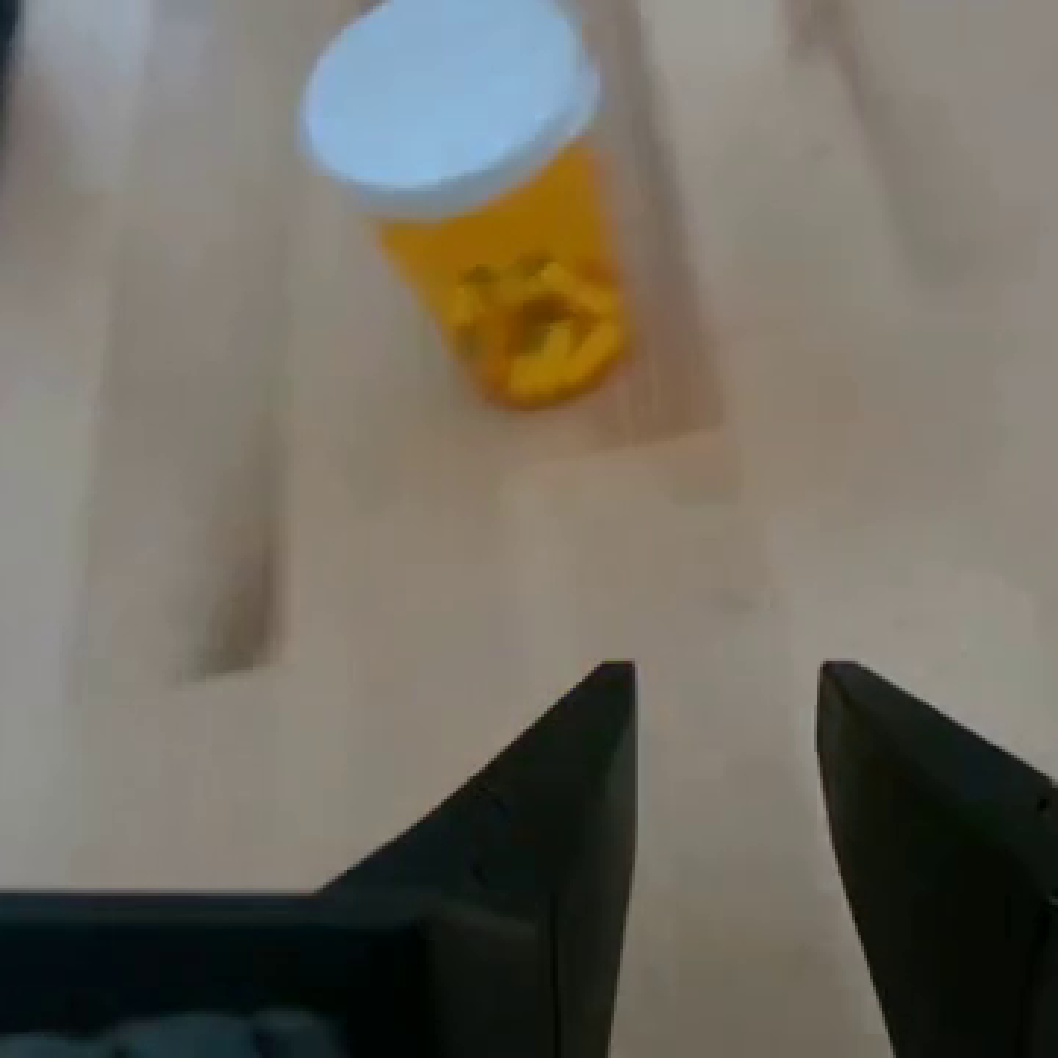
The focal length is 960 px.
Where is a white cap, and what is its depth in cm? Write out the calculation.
Position in the image: (448, 98)
Edges: (304, 110), (595, 110)
Span in pixels = 595 - 304 = 291 px
Real span: about 4.7 cm
Distance from the camera = focal length * real span / span in pixels = 960 * 4.7 / 291 = 15.5 cm
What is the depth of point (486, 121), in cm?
14.8
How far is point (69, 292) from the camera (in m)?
0.235
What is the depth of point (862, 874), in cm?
9.0
